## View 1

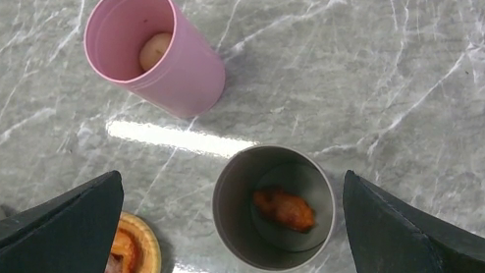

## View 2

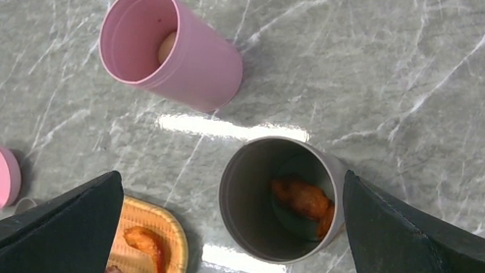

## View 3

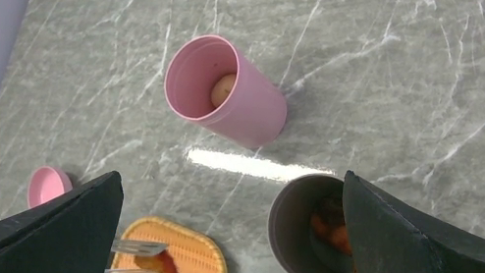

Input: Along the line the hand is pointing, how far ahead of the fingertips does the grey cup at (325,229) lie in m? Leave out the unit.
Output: 0.135
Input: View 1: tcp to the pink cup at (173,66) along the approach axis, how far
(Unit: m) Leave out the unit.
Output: 0.216
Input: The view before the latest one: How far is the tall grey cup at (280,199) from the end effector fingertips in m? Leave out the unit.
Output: 0.313
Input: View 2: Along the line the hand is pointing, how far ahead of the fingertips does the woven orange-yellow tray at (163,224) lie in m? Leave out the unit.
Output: 0.153
